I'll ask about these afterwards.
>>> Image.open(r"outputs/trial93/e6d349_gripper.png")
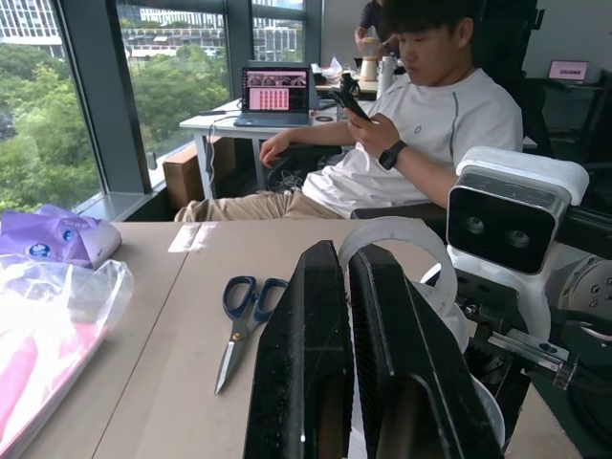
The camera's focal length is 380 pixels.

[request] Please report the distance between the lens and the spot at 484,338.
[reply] 6.5 in.
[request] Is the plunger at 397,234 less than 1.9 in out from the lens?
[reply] No.
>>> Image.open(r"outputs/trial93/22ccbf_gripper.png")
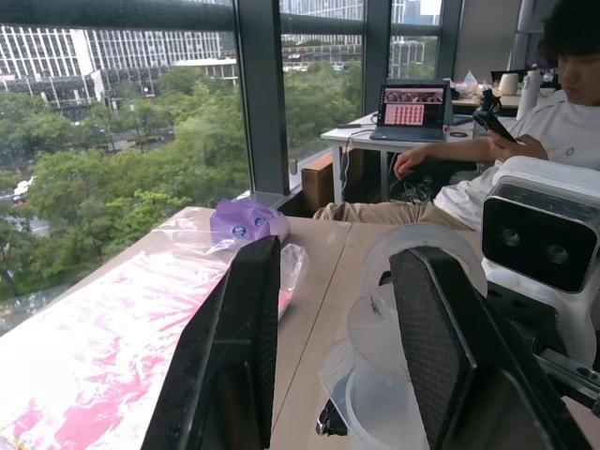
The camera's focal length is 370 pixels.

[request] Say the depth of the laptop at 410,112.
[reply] I'd estimate 59.9 in.
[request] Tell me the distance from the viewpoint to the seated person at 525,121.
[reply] That's 39.4 in.
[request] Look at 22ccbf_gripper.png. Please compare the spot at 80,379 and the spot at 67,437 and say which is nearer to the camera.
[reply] The spot at 67,437.
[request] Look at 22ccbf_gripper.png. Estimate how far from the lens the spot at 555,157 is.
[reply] Depth: 35.6 in.
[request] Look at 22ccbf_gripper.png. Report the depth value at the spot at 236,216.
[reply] 24.7 in from the camera.
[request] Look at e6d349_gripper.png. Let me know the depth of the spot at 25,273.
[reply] 17.4 in or so.
